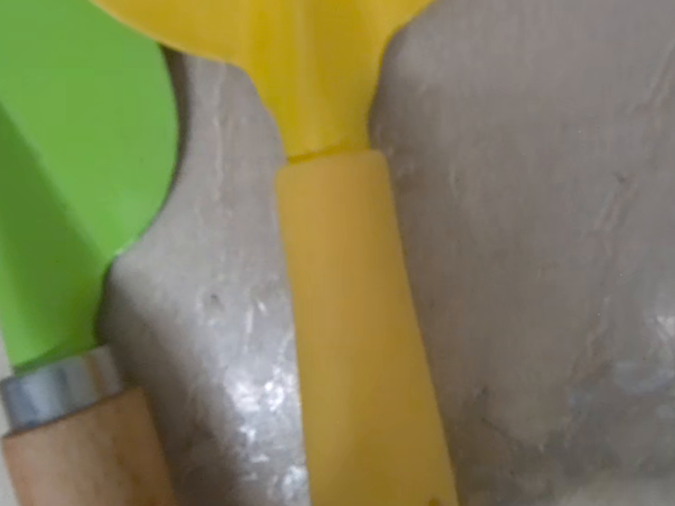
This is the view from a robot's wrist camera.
Tell me how far into the scene the yellow shovel near (363, 331) sits, measured from the camera.
3.5 inches

Of the surface at (262, 239) and the surface at (662, 83), which one is farther from the camera?
The surface at (262, 239)

Which is closer to where the photo was taken from, the surface at (364, 393) or the surface at (260, 187)?
The surface at (364, 393)

Depth of the surface at (112, 63) from the viewer?
4.1 inches

Estimate the camera's range to the surface at (166, 339).
4.7 inches

What's the length of the vector from the yellow shovel near (363, 331) to the surface at (260, 187)?
1.3 inches

